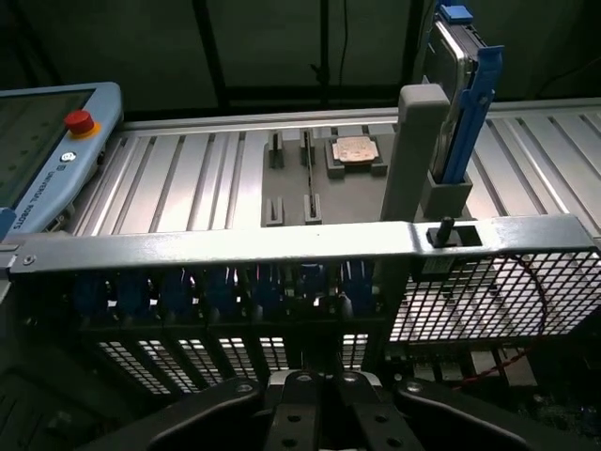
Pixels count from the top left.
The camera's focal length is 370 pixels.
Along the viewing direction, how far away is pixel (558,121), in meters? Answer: 0.47
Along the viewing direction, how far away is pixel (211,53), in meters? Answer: 1.41
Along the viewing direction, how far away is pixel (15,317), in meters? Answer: 0.14
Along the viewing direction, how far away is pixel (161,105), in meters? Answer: 1.65
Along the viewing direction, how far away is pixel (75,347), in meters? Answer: 0.18
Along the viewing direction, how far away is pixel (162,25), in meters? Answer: 1.36
